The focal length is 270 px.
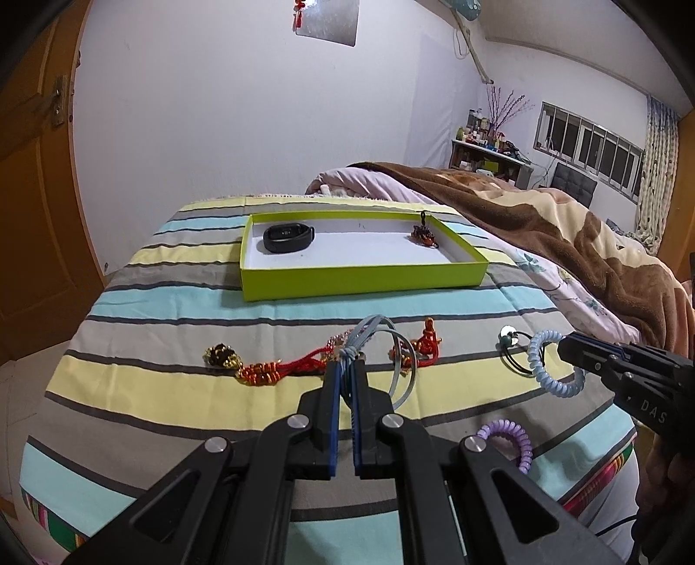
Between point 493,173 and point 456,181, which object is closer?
point 456,181

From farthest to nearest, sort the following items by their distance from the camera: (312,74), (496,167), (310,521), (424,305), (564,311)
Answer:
(496,167) → (312,74) → (564,311) → (424,305) → (310,521)

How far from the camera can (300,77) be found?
1.017 metres

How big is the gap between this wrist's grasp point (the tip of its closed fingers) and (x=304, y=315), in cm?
11.2

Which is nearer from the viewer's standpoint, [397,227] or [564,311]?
[397,227]

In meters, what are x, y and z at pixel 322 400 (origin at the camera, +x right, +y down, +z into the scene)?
(-0.007, 0.034, 0.083)

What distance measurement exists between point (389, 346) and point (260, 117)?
132.2 centimetres

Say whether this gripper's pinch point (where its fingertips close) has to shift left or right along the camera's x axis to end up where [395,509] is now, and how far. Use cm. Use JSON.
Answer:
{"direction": "right", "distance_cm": 2.9}

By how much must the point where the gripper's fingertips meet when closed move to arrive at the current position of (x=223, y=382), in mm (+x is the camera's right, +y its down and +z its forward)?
(-85, 25, 39)

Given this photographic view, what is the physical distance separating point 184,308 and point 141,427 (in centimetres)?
12.5

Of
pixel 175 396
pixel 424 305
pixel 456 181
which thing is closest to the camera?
pixel 175 396

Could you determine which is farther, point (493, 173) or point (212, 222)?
point (493, 173)

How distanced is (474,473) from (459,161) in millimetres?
2721

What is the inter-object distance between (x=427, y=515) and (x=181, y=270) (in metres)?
0.316

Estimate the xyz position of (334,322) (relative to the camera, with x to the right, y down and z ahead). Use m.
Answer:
(-0.008, 0.021, 0.232)

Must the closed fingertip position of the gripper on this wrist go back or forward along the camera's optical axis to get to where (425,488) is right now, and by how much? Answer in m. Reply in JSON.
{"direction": "back", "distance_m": 0.085}

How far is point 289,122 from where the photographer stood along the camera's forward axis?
3.786ft

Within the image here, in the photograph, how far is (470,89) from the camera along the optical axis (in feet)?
5.781

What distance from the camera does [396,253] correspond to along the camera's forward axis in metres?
0.343

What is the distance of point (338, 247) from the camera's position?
0.339 metres

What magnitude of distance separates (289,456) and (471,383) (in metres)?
0.176

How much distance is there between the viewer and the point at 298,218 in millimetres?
353

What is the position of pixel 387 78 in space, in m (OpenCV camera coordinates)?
(0.289, -1.433, 1.289)

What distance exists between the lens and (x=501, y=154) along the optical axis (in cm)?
178.5

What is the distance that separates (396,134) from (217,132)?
4.067 feet

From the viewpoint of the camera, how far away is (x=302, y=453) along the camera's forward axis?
64mm

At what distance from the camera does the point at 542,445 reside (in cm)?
13.7
